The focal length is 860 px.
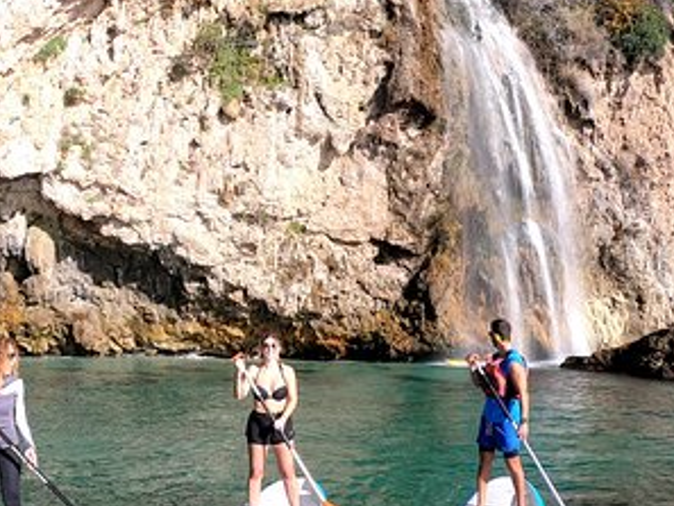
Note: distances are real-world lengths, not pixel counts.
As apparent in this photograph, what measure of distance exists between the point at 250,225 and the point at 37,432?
1245 centimetres

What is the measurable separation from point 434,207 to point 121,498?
17663 millimetres

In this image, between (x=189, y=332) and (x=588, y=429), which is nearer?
(x=588, y=429)

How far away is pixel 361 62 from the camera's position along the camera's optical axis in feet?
84.4

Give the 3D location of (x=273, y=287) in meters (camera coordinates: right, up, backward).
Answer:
(-1.77, -0.99, -24.53)

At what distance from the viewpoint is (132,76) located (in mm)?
24663

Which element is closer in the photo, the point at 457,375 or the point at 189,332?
the point at 457,375

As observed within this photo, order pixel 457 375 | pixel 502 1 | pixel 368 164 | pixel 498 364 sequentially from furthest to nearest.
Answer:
pixel 502 1 > pixel 368 164 > pixel 457 375 > pixel 498 364

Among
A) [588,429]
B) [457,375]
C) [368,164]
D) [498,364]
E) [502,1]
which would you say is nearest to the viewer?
[498,364]

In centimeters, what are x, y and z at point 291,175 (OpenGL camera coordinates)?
(-127, 215, -2498)

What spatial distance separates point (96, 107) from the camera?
79.4ft

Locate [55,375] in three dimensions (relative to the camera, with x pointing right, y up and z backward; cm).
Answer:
(-644, -284, -1995)

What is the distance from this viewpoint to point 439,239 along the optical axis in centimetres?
2540

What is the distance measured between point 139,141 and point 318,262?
5.89m

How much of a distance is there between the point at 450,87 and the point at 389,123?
2454 millimetres

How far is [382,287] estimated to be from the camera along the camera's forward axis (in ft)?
82.5

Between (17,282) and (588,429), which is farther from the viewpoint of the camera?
(17,282)

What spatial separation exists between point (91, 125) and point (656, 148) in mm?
21140

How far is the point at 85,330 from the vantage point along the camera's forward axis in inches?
973

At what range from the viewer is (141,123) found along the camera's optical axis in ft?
80.2

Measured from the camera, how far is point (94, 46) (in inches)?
968

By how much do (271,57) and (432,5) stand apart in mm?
5343

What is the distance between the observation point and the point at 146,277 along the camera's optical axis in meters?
25.0
